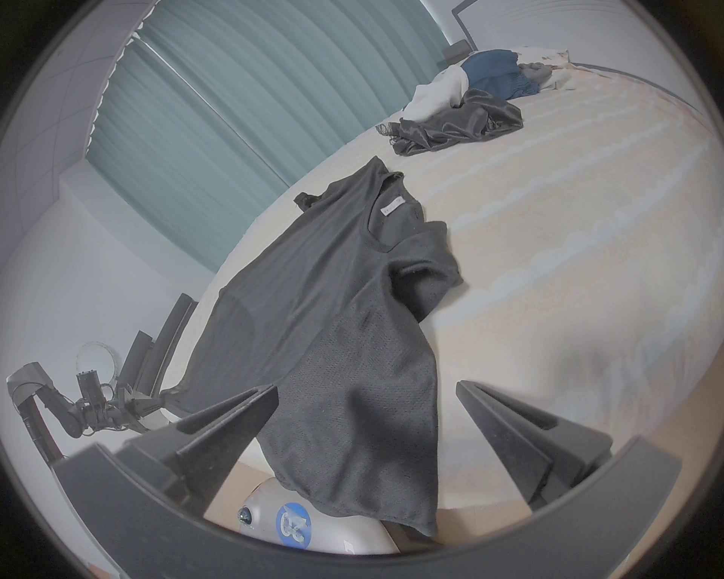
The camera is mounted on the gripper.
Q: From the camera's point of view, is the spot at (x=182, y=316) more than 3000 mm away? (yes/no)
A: no
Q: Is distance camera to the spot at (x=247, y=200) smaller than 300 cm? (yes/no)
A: yes
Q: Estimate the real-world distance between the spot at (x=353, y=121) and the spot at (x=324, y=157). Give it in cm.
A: 36.4 cm
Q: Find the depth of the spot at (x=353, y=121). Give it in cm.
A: 118.8 cm
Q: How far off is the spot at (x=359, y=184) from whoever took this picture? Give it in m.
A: 0.319 m
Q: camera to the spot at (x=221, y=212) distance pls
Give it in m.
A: 1.662 m
